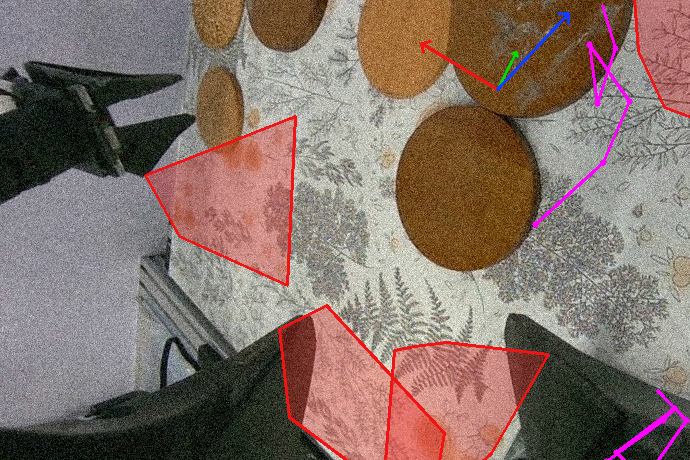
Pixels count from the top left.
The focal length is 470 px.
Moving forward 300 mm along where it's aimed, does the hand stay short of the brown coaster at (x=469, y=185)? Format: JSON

{"value": false}

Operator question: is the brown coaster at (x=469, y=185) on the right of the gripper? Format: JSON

{"value": true}

